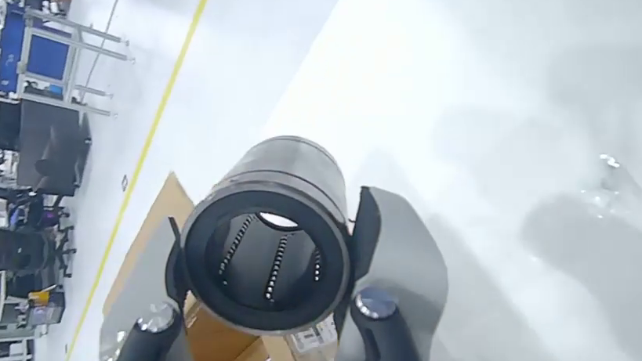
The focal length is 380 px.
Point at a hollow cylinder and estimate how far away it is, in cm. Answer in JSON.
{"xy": [267, 241], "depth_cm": 13.2}
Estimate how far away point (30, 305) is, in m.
4.210
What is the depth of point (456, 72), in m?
0.346
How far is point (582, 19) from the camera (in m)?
0.266
